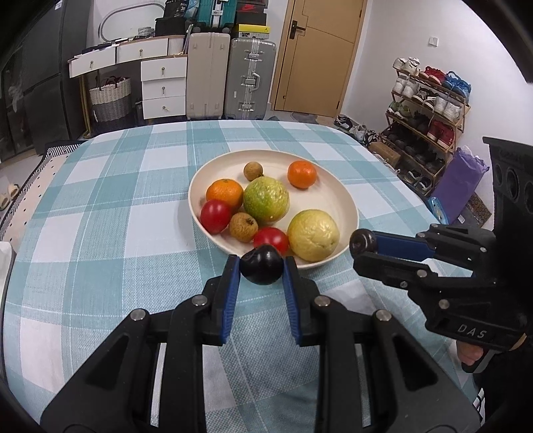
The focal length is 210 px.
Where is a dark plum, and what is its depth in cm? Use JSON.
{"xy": [262, 268], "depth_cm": 10.9}
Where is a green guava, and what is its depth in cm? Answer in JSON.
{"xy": [266, 199], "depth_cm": 21.0}
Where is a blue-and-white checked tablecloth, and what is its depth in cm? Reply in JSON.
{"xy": [100, 213], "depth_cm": 21.6}
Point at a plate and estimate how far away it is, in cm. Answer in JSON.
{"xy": [346, 207], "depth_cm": 26.5}
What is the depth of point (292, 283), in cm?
8.7
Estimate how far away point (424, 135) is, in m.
1.206
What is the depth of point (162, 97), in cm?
135.4
